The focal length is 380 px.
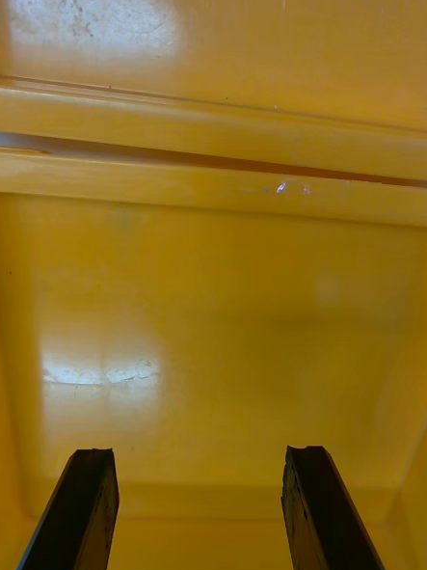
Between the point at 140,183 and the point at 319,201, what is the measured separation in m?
0.068

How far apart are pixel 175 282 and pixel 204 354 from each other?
54mm

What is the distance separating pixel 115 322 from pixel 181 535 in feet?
0.633

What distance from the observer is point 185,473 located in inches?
11.26

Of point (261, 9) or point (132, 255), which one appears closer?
point (261, 9)

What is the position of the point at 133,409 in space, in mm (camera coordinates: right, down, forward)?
(-55, 85, 259)

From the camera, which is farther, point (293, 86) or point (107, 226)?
point (107, 226)

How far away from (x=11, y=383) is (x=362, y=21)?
0.286m

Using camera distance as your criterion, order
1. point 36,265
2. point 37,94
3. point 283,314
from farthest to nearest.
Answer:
point 283,314
point 36,265
point 37,94

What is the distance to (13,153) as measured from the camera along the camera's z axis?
13.3 cm

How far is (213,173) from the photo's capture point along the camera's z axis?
0.138 meters

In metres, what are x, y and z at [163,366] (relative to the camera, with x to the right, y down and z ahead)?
(-0.033, 0.053, 0.246)

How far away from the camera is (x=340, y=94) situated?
18.9 cm

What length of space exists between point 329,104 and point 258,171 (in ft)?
0.270

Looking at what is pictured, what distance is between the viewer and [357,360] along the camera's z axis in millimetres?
254

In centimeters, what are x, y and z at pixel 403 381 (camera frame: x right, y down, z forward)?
(13.1, 6.6, 26.4)

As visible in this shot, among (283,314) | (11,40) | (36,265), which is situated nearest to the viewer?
(11,40)

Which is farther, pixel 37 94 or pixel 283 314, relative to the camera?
pixel 283 314

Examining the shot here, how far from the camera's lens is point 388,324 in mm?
244

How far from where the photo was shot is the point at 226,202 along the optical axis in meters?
0.143

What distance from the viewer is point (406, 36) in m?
0.180

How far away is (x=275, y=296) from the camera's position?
0.231m

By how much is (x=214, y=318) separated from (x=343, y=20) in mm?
167
